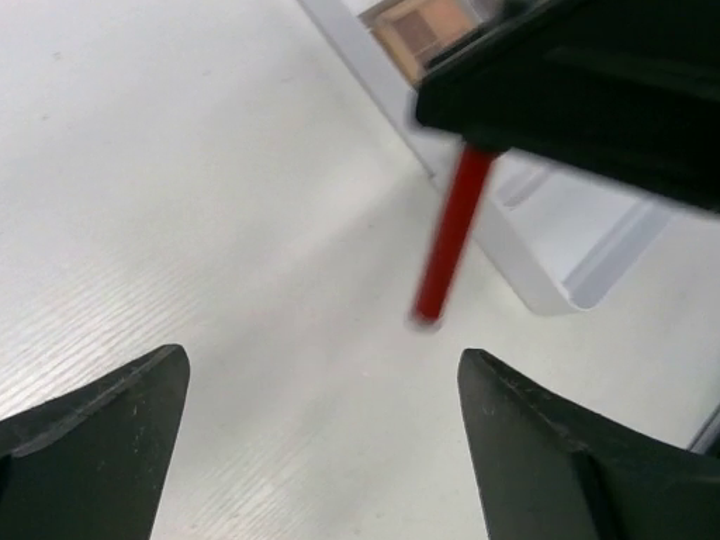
Question: Trimming the image upward from its lower edge, which of the tube @ (x=450, y=238) or the eyeshadow palette @ (x=438, y=16) is the last to be trimmed off?
Answer: The eyeshadow palette

Question: First claim: the tube @ (x=450, y=238) is nearer the camera than the eyeshadow palette @ (x=438, y=16). Second claim: the eyeshadow palette @ (x=438, y=16) is nearer the camera than the tube @ (x=450, y=238). Which is true, the first claim or the second claim?
Answer: The first claim

